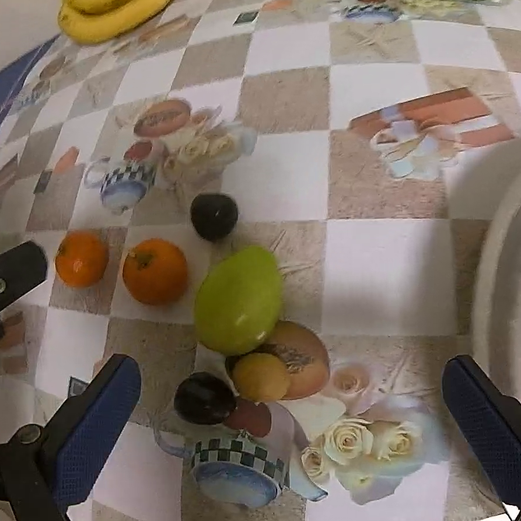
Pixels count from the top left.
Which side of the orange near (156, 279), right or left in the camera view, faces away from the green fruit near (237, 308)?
left
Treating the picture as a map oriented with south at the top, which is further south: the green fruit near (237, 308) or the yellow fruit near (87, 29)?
the yellow fruit
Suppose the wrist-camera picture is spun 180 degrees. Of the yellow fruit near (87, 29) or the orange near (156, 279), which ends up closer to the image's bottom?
the yellow fruit
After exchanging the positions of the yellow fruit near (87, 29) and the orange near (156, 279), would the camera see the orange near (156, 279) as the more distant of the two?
yes
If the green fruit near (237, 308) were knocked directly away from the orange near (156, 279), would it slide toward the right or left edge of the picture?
right
